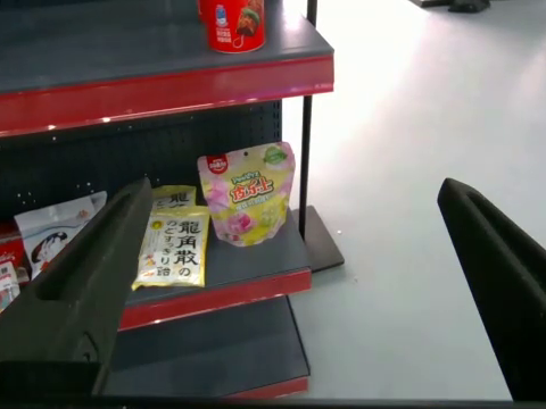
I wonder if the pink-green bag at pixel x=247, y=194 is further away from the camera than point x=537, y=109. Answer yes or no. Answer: No.
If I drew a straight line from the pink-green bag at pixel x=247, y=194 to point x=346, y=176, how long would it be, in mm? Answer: approx 1146 mm
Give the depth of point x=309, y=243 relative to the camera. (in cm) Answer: The camera is 141.4 cm from point x=309, y=243.
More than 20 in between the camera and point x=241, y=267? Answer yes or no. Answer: Yes.
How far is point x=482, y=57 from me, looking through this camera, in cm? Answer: 263.8 cm or so.
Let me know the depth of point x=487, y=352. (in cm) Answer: It's about 118.2 cm away.
